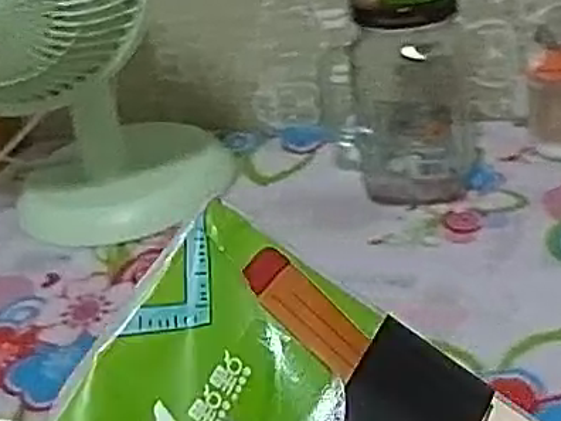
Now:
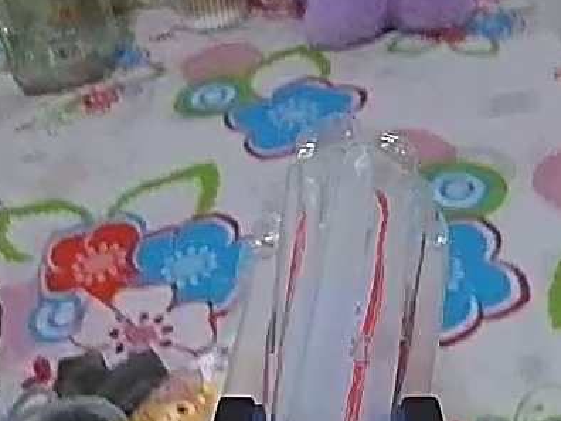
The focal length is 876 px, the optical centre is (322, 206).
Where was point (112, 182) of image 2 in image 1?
[497, 329]
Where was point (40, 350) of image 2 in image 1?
out of view
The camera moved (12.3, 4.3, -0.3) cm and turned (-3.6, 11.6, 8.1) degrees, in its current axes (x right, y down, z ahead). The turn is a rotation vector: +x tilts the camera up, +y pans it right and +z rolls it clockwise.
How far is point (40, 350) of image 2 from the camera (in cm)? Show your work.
Match in image 1: out of view, so can't triangulate
Depth by eye ≈ 37.0 cm
